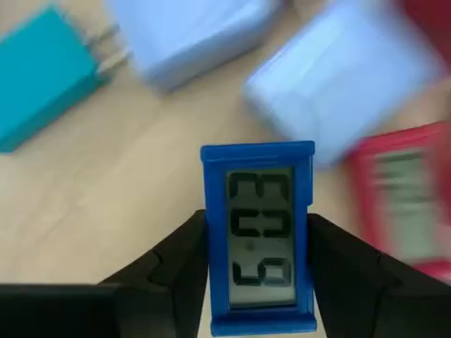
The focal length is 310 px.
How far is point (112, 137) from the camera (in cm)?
14.5
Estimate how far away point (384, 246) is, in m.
0.13
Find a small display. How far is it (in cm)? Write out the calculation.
Location: (258, 187)
Opposite edges: (259, 169), (262, 306)
Size in the image = sqrt((262 - 259)**2 + (306 - 169)**2) = 137 px
Real size ~ 4.2 cm
Distance from the camera = focal length * real size / size in the image = 310 * 4.2 / 137 = 9.5 cm
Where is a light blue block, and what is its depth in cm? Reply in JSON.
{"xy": [32, 75], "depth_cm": 12.8}
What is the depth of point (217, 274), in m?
0.09
